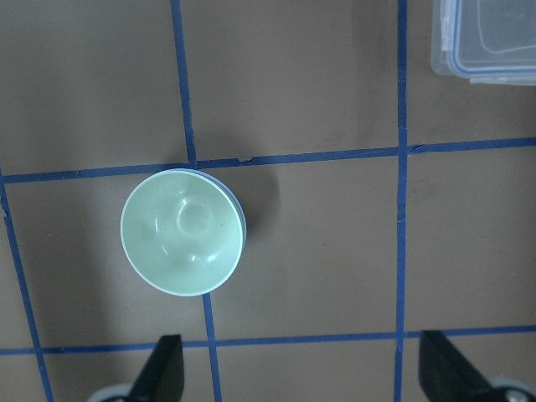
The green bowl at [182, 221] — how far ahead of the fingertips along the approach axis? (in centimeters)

About 30.4 cm.

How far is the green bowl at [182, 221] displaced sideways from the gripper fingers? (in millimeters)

About 117 mm to the left, I think.

